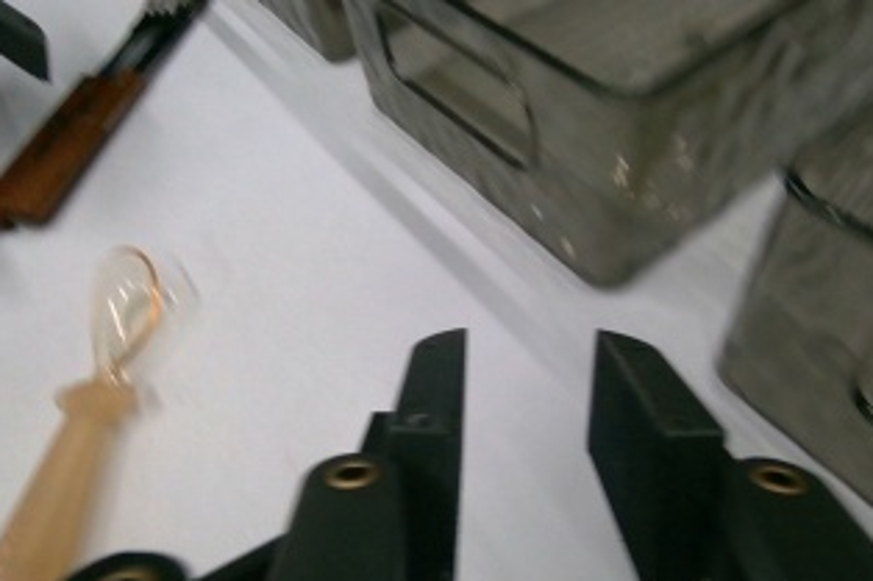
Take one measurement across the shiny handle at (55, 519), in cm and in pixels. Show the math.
Real span: about 1.9 cm
Edge pixels: (19, 502), (82, 531)
Apparent span = sqrt((82 - 19)^2 + (531 - 502)^2) = 69 px
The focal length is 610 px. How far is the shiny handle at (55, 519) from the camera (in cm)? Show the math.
Depth = focal length * real span / apparent span = 610 * 1.9 / 69 = 16.8 cm
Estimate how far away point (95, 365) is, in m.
0.211
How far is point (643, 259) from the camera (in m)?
0.199
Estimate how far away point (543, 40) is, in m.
0.283
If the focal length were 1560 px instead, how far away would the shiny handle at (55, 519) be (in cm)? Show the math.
Depth = focal length * real span / apparent span = 1560 * 1.9 / 69 = 43.0 cm
